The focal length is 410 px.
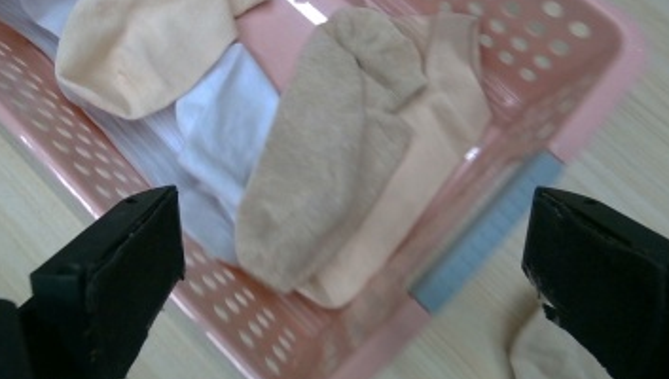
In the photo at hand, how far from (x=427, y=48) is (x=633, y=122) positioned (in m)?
0.14

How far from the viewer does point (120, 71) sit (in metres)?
0.23

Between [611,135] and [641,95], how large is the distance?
0.03 meters

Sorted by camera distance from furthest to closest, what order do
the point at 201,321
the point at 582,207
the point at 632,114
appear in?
1. the point at 632,114
2. the point at 201,321
3. the point at 582,207

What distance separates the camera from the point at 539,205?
9.0 cm

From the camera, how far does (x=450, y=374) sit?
0.24 meters

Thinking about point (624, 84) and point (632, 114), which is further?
point (632, 114)

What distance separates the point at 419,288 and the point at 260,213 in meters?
0.10

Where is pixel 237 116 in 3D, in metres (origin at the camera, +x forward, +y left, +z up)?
(0.233, 0.056, 0.042)

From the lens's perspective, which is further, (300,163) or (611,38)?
(300,163)

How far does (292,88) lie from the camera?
245 mm

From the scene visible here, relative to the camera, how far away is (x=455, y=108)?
0.24m

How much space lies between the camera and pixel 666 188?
252 millimetres

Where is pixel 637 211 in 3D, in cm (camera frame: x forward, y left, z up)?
(25.0, -17.9, -1.3)

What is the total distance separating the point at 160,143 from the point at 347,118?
11.5cm

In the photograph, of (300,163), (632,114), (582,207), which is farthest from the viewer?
(632,114)

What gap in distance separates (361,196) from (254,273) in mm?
72

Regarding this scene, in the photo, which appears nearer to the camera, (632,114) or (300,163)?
(300,163)

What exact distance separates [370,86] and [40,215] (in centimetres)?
21.9

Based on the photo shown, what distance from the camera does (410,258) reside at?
206 millimetres

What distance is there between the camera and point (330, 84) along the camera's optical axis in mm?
242

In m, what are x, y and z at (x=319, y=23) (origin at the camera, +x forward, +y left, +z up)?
(0.258, 0.010, 0.105)

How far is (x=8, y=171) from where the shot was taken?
253mm
